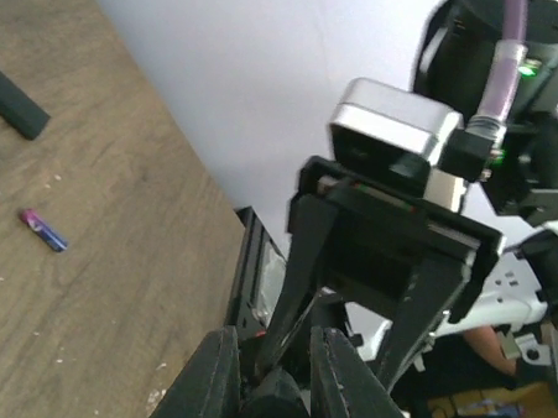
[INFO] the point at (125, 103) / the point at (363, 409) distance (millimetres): 578
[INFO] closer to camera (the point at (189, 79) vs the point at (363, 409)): point at (363, 409)
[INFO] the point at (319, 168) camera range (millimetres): 243
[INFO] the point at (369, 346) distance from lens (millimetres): 501
